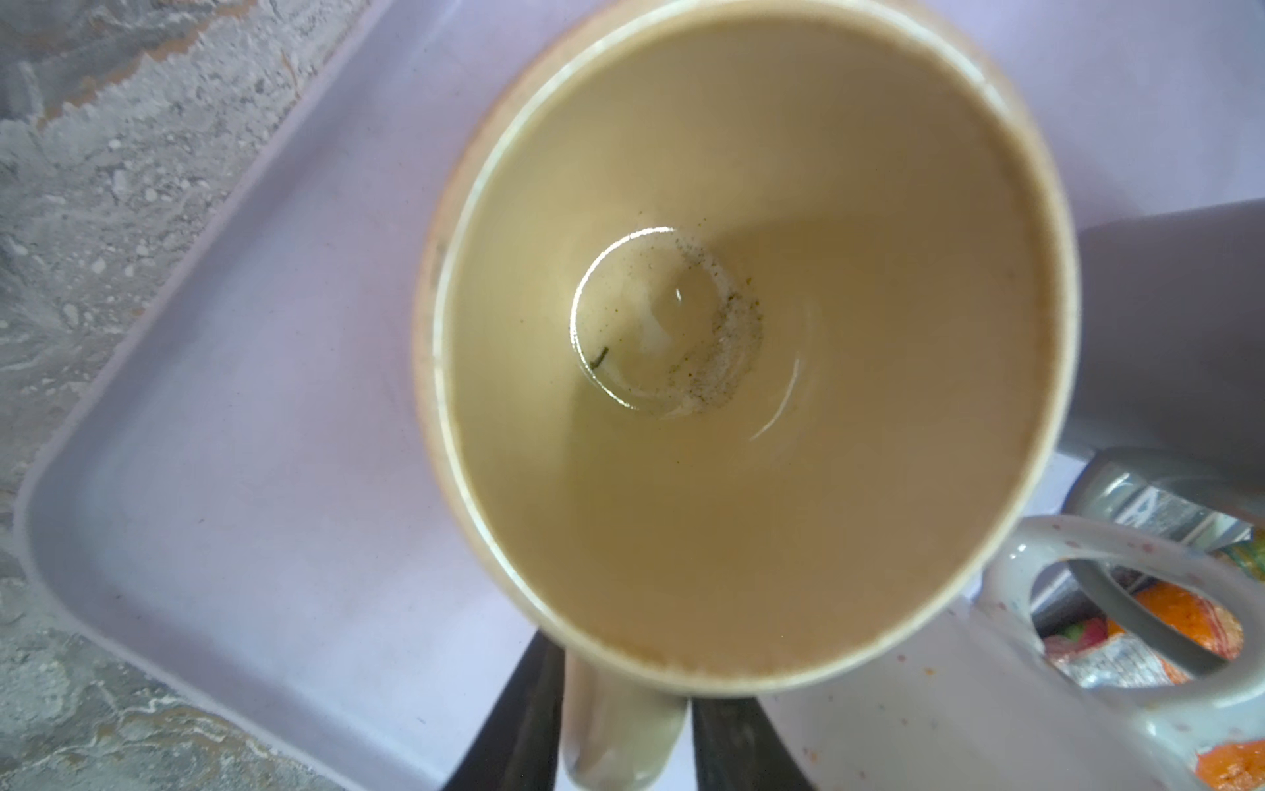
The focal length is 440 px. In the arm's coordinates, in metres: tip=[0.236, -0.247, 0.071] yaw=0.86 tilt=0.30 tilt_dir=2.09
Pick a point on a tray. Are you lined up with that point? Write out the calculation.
Tray: pixel (239, 536)
Spot straight below the gripper: (628, 639)
Gap right in the picture: about -0.116 m
Gap up in the picture: about 0.000 m
Picture right, in the arm's axes = (cos(yaw), sin(yaw)) = (cos(0.86), sin(0.86)) = (0.652, 0.758)
Picture up, in the arm's axes = (-sin(yaw), cos(yaw)) = (-0.758, 0.652)
Move = gap right * picture right + gap up * picture up = -0.116 * (0.652, 0.758) + 0.000 * (-0.758, 0.652) = (-0.076, -0.088) m
New position = tip + move = (0.236, -0.247) + (-0.076, -0.088) = (0.160, -0.335) m
Length of the move = sqrt((-0.076)^2 + (-0.088)^2) = 0.116 m
Lined up (within 0.02 m)? 0.116 >= 0.02, so no
